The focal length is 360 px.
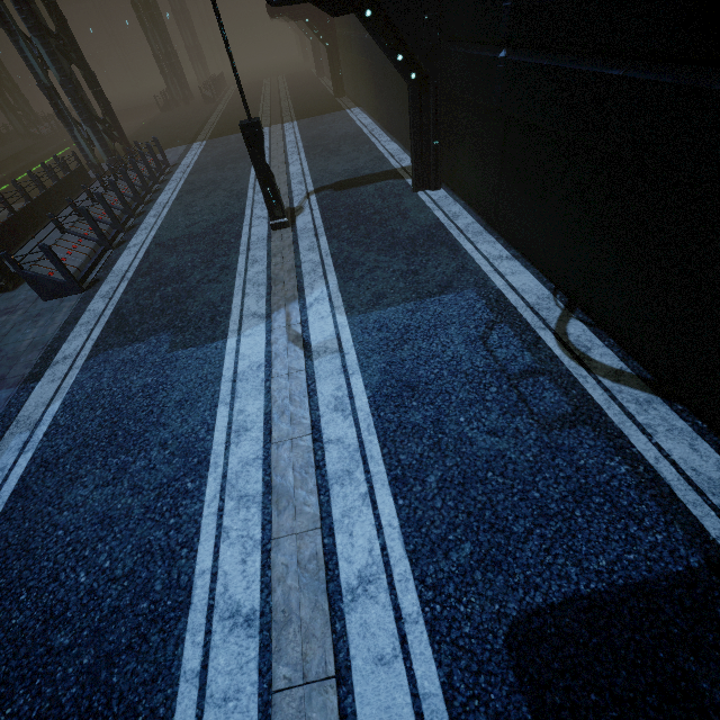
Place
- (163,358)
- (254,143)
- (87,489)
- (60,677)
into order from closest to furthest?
(60,677)
(87,489)
(163,358)
(254,143)

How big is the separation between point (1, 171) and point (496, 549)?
123 ft

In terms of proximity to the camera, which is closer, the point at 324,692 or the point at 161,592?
the point at 324,692

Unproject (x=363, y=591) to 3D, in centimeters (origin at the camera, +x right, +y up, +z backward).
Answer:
(4, -223, -347)

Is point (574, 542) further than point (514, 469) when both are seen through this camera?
No

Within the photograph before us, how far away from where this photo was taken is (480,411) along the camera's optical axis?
15.5 ft

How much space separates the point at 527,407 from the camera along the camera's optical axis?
4.65 m

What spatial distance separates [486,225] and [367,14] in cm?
504

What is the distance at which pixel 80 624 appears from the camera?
3.64m

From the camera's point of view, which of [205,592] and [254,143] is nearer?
[205,592]

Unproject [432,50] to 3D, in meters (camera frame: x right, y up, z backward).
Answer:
(1.61, 6.87, -7.98)

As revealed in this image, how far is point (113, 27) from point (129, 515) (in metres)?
77.1

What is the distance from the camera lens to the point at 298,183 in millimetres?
12289

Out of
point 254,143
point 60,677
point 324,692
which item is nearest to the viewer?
point 324,692

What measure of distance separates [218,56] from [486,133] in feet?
237

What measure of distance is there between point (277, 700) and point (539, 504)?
9.83 feet

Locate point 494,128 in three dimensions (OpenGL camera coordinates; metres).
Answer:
(2.63, 4.53, -7.05)

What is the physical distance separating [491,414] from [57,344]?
8.43m

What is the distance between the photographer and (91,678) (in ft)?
10.8

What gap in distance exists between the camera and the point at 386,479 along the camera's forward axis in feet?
13.9

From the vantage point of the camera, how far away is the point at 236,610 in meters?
3.52

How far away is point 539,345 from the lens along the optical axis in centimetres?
538

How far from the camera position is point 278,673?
10.2ft
